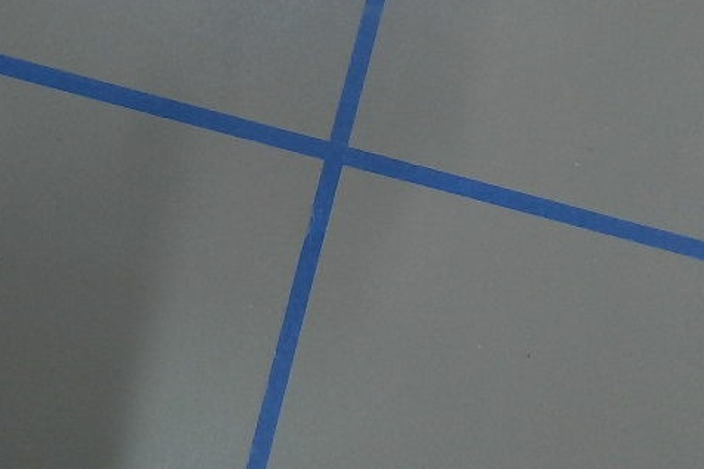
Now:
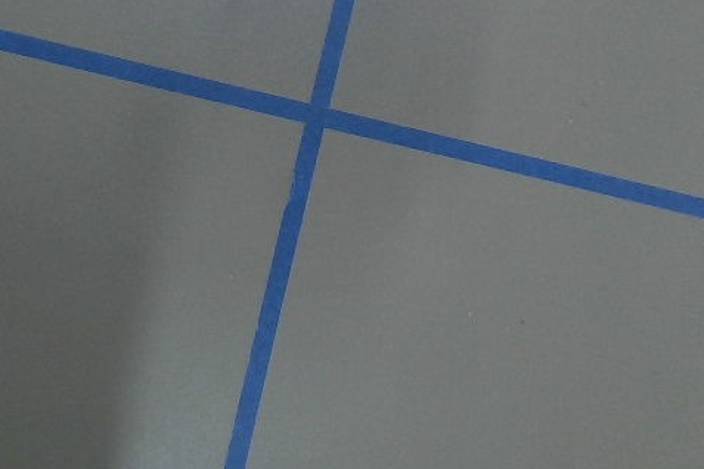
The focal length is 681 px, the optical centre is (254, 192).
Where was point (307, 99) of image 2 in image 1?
[327, 137]
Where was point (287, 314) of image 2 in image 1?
[303, 343]
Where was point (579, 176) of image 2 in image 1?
[584, 216]
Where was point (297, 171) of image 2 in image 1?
[315, 206]
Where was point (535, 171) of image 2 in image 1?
[542, 211]
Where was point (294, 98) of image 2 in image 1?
[315, 135]
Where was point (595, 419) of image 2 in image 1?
[596, 450]
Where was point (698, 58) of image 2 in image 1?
[698, 106]
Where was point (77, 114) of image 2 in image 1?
[107, 146]
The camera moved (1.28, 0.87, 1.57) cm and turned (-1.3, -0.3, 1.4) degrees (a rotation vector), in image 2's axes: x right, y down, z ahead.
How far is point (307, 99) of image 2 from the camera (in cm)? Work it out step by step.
Same point in image 1: (327, 137)
Lens distortion: small
Without the rotation = (327, 137) rotated by (1.3, 0.3, -1.4) degrees = (329, 120)
Parallax in x = 329 - 307 = 22 px
Pixels from centre = 329 - 254 = 75 px
Depth = (focal length * move right - pixels from centre * move ahead) / parallax = (681 * 1.28 - 75 * 1.57) / 22 = (871.68 - 117.75) / 22 = 753.93 / 22 = 34.3 cm
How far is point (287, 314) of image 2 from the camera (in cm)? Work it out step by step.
Same point in image 1: (303, 343)
Lens distortion: small
Without the rotation = (303, 343) rotated by (1.3, 0.3, -1.4) degrees = (310, 326)
Parallax in x = 310 - 287 = 23 px
Pixels from centre = 310 - 254 = 56 px
Depth = (focal length * move right - pixels from centre * move ahead) / parallax = (681 * 1.28 - 56 * 1.57) / 23 = (871.68 - 87.92) / 23 = 783.76 / 23 = 34.1 cm
